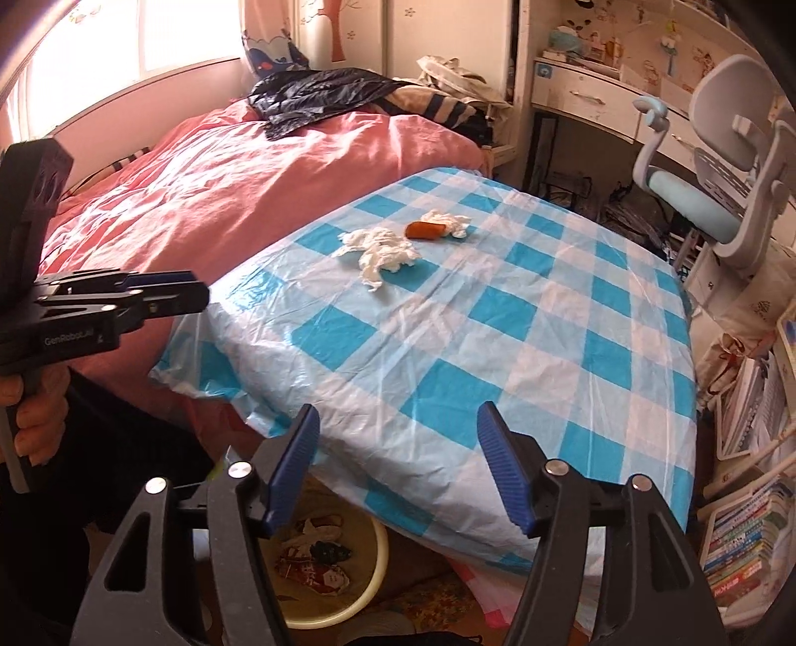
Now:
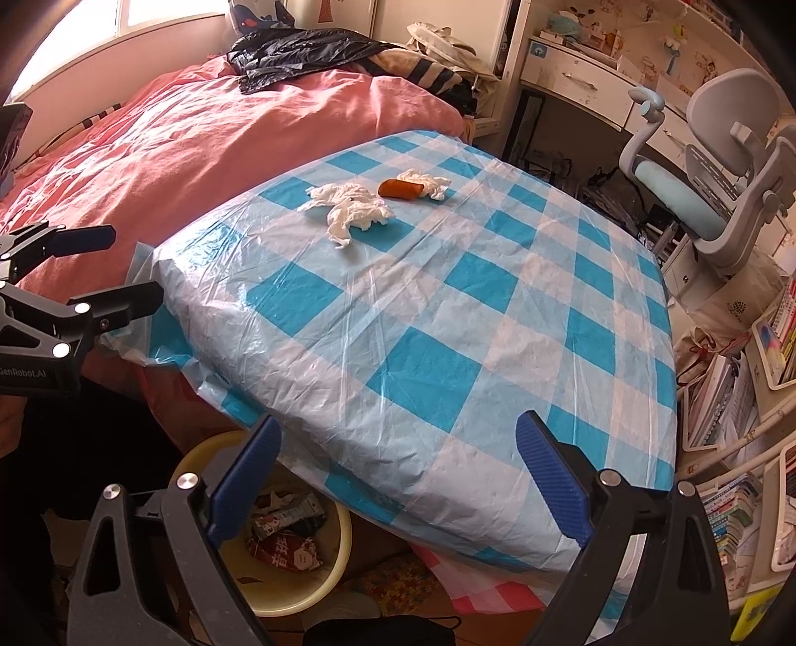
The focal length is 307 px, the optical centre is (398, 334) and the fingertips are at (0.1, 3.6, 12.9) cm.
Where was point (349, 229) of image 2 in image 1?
[380, 272]
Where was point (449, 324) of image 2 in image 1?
[473, 354]
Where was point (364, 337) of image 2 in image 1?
[397, 369]
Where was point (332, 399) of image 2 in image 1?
[370, 423]
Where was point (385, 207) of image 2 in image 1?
[411, 250]
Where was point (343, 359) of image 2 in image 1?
[379, 389]
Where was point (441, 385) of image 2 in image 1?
[466, 409]
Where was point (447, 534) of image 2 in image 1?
[472, 541]
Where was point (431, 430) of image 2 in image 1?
[457, 447]
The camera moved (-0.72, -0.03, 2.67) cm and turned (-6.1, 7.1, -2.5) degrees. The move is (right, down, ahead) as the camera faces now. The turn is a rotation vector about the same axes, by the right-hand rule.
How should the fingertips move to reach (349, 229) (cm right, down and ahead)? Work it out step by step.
Same point in image 1: (380, 272)
Lens distortion: small
Without the rotation = (380, 272) rotated by (6.1, -7.1, 2.5) degrees = (344, 234)
Parallax in x = 344 − 349 = -5 px, too small to triangulate
Depth by eye ≈ 26.3 cm
Right of the camera ≈ -4.4 cm
Down from the camera ≈ -9.4 cm
Offset = (right, down, depth) − fingertips = (-4.4, -9.4, 26.3) − (0.1, 3.6, 12.9) = (-4.5, -13.0, 13.4) cm
Between the fingers? no
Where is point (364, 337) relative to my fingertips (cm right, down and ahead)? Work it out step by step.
Same point in image 1: (397, 369)
Lens distortion: small
Without the rotation = (397, 369) rotated by (6.1, -7.1, 2.5) degrees = (358, 335)
Parallax in x = 358 − 364 = -6 px, too small to triangulate
Depth by eye ≈ 19.4 cm
Right of the camera = (x − centre x) × depth / focal length = (364 − 398) × 19.4 / 307 = -2.1 cm
Down from the camera = (y − centre y) × depth / focal length = (337 − 334) × 19.4 / 307 = 0.2 cm
Offset = (right, down, depth) − fingertips = (-2.1, 0.2, 19.4) − (0.1, 3.6, 12.9) = (-2.2, -3.4, 6.5) cm
Between the fingers? no
